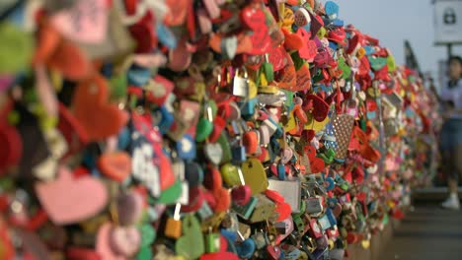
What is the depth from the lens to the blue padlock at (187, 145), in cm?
191.6
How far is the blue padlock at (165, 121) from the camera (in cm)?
181.4
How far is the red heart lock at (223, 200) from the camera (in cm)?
216.6
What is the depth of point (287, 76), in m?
3.076
